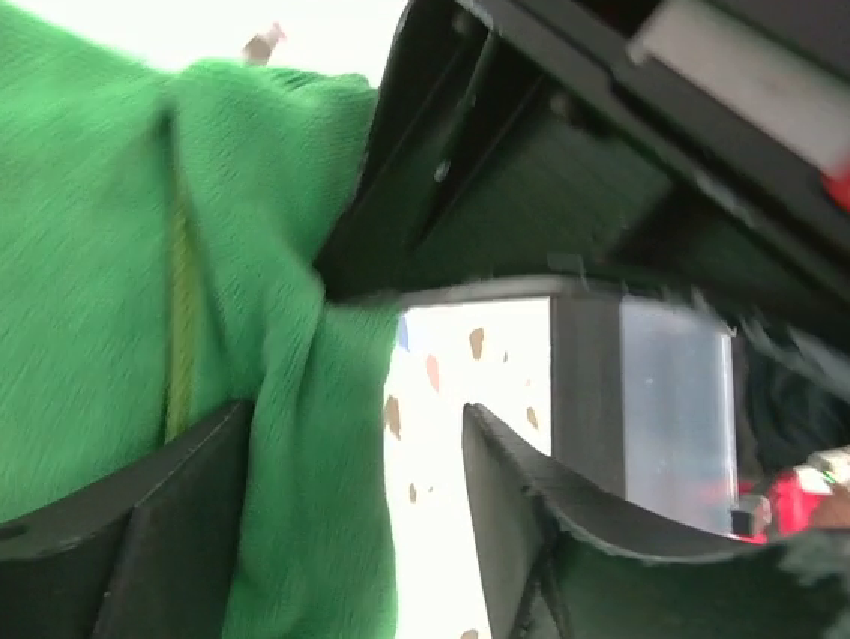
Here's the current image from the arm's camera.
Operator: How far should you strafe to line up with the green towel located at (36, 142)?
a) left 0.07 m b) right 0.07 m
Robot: a) left 0.07 m
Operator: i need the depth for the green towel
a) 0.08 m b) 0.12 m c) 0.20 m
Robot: b) 0.12 m
